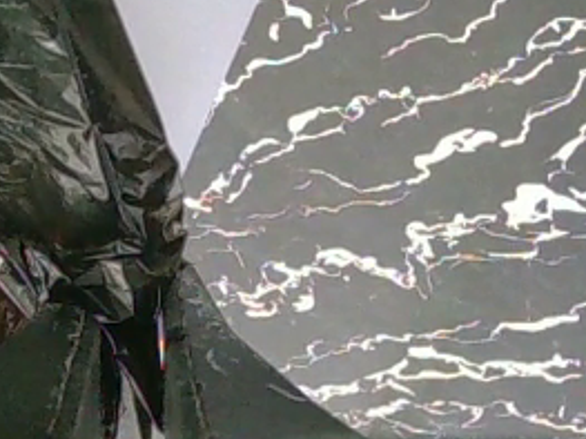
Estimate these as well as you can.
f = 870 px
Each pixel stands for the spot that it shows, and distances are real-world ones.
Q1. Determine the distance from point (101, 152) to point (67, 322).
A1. 1.0 in

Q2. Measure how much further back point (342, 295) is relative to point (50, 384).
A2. 21.2 in

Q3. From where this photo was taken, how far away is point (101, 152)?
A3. 5.0 in

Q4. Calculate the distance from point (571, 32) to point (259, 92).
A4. 6.8 in

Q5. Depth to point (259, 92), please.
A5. 19.5 in

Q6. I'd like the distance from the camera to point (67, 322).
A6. 4.5 in

